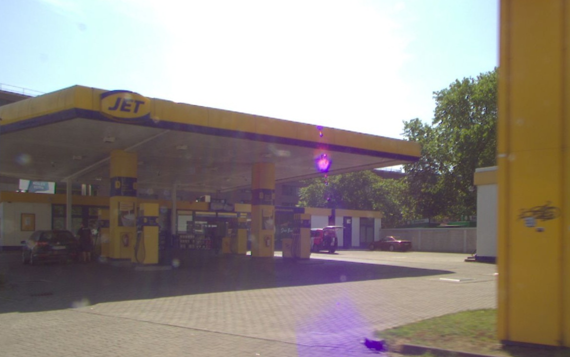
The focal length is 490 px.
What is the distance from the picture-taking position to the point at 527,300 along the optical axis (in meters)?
5.48

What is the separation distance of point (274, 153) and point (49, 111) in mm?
9233

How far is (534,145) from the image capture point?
5641mm

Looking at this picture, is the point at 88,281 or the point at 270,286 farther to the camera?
the point at 88,281

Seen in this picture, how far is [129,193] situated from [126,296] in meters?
10.1

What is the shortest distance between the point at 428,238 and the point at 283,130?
91.2ft

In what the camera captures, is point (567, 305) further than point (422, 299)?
No

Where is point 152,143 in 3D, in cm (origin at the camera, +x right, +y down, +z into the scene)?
(-497, -123, 1939)

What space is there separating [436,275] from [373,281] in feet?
10.7

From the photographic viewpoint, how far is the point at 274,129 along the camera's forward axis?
728 inches

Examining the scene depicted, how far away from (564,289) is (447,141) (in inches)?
2153

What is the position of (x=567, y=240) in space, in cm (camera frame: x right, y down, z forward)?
(323, 66, 531)

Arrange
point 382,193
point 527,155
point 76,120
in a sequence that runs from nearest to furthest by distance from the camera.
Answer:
point 527,155
point 76,120
point 382,193

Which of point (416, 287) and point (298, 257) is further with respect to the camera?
point (298, 257)

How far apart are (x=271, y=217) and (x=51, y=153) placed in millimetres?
10402

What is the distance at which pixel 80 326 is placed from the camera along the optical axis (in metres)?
8.42

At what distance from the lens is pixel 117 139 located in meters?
19.3

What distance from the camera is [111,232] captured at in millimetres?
21662

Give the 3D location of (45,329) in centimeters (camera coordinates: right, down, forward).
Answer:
(-391, 238, 820)

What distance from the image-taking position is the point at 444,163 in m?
60.6

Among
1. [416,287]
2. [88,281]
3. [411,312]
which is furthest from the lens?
[88,281]

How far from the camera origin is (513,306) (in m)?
5.58

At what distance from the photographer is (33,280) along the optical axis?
15292mm
